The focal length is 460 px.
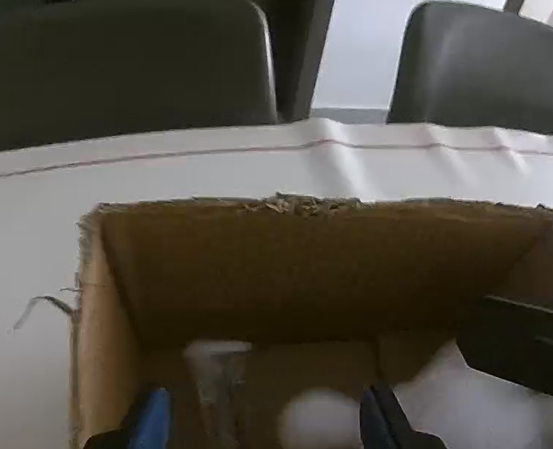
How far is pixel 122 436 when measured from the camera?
8.9 cm

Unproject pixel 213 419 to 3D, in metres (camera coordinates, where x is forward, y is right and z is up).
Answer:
(0.254, -0.038, -0.117)

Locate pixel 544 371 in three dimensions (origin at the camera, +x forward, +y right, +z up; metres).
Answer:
(0.088, 0.062, -0.032)

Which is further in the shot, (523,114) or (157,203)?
(523,114)

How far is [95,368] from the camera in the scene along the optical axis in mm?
141

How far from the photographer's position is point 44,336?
0.28 meters

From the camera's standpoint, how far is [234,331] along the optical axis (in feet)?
0.87

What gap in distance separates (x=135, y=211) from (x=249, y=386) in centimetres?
15.3

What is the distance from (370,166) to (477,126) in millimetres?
212

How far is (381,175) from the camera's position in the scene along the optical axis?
42.0 centimetres

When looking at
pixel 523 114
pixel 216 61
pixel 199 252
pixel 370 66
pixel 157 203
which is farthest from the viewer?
pixel 370 66

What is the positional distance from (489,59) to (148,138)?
1.380 ft

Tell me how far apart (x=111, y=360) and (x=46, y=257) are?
18.9 centimetres

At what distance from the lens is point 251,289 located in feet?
0.74

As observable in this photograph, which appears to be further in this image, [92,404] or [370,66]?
[370,66]

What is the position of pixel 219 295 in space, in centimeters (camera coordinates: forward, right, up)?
(22.5, -2.8, -3.5)

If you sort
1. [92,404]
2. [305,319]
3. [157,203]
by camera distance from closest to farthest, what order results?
[92,404] < [157,203] < [305,319]

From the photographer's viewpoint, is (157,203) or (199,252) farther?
(199,252)

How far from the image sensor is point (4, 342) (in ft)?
0.90

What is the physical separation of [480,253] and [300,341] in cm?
12.9

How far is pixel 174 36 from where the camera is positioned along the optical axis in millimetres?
379

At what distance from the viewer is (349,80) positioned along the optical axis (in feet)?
4.72

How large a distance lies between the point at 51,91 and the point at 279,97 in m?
1.30
